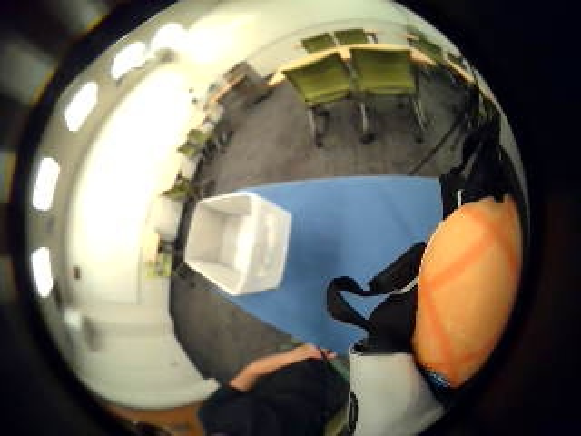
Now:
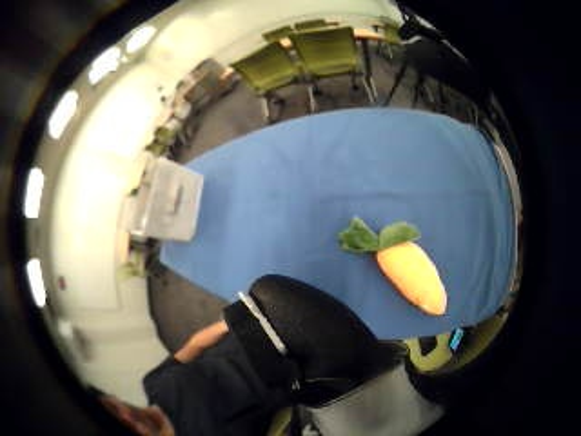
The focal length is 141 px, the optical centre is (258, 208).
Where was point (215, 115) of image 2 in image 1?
[251, 121]
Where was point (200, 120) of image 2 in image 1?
[235, 125]
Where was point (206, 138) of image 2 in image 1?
[243, 145]
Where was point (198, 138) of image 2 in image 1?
[234, 144]
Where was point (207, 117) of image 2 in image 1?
[243, 122]
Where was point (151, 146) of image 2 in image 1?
[183, 147]
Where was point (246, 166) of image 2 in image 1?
[353, 218]
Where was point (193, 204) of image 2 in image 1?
[281, 248]
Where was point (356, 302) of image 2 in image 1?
out of view
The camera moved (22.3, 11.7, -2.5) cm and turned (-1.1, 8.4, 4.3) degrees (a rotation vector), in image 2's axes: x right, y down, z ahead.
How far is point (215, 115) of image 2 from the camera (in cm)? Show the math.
In image 1: (251, 121)
Lens distortion: too large to triangulate
Depth ≈ 218.6 cm
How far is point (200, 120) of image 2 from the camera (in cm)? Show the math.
In image 1: (235, 125)
Lens distortion: too large to triangulate
Depth ≈ 246.2 cm
